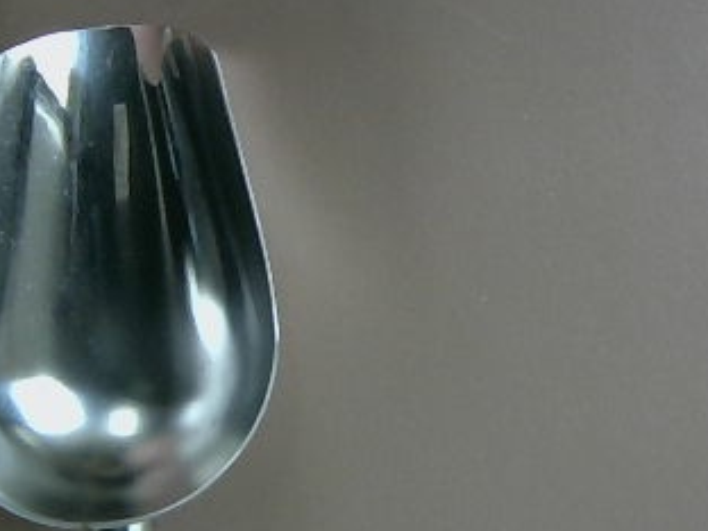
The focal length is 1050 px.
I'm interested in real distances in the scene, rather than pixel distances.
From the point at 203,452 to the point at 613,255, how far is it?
139 mm

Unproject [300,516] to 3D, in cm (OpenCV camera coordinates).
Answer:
(-1.6, 8.0, 34.7)

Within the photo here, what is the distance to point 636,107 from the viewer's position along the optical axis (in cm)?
32.4

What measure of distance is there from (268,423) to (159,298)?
2.15 inches

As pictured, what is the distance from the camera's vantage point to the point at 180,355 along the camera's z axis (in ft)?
1.067

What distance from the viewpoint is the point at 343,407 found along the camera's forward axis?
1.122 ft

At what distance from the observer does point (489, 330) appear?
1.101 feet

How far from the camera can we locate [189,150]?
32.1 cm

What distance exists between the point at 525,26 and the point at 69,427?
0.183 meters

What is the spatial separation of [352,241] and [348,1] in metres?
0.076

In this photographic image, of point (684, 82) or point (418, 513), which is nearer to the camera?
point (684, 82)

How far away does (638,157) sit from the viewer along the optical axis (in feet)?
1.069

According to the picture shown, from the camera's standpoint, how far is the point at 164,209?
32.4 centimetres

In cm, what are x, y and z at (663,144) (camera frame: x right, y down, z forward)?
(9.9, -3.9, 32.5)

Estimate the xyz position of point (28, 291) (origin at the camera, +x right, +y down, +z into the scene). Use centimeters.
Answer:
(-9.4, 0.7, 32.3)

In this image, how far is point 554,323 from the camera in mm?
334

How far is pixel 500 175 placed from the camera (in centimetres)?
33.0

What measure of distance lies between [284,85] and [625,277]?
12.4cm

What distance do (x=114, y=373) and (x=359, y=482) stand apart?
8.4 centimetres
